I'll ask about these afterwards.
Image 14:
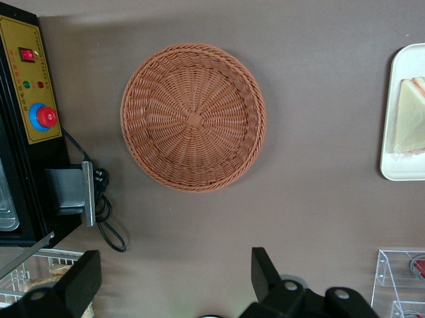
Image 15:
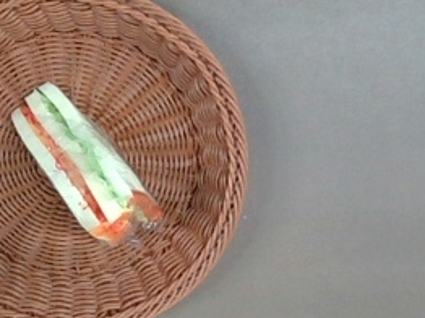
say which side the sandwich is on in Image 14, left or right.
right

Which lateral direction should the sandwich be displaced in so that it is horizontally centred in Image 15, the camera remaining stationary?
right

